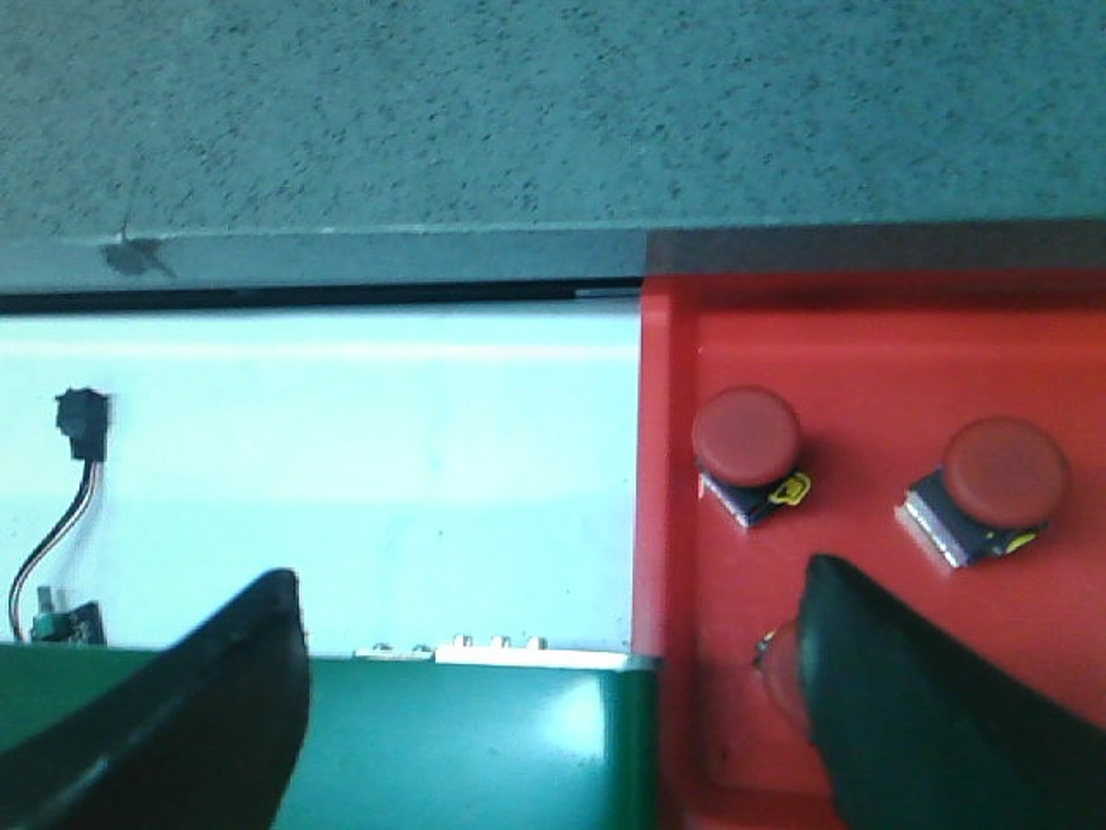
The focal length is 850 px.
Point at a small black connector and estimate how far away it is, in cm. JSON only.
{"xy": [82, 407], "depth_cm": 44.1}
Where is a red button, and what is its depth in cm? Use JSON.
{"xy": [1004, 466], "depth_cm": 28.4}
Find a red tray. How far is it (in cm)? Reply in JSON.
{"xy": [885, 362], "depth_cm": 37.7}
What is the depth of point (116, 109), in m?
0.393
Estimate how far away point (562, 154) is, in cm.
33.9
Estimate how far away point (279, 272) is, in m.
0.385
